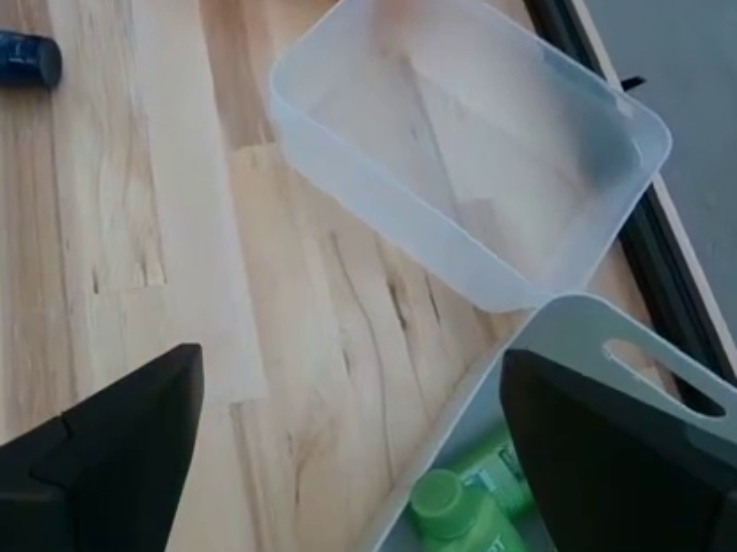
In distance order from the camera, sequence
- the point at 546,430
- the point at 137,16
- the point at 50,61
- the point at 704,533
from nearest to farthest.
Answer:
the point at 704,533
the point at 546,430
the point at 50,61
the point at 137,16

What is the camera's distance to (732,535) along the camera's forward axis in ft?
0.20

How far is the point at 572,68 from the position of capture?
32.6 cm

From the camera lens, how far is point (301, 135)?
0.992 ft

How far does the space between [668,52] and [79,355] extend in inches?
69.68

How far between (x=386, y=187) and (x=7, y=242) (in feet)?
0.68

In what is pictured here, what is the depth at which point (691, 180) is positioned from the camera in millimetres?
1499

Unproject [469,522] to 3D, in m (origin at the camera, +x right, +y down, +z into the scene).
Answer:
(0.040, 0.099, 0.237)

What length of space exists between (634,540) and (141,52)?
37.3cm

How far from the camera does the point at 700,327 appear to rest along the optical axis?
34.6 centimetres

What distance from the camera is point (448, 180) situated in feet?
1.20

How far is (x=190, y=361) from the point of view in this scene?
0.316 ft

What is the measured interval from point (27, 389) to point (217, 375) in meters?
0.10

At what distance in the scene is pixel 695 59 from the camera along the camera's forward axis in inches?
64.84

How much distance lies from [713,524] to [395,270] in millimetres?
278

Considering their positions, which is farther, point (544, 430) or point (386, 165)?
point (386, 165)

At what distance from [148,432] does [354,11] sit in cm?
30.5

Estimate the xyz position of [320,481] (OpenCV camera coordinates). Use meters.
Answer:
(-0.025, 0.105, 0.293)

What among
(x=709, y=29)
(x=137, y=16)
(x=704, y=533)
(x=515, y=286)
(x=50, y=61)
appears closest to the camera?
(x=704, y=533)

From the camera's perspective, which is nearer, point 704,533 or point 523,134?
point 704,533

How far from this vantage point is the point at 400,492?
10.46 inches

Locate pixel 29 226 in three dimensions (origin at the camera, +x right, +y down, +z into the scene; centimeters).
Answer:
(-18.9, -2.8, 30.2)

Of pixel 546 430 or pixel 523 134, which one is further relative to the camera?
pixel 523 134
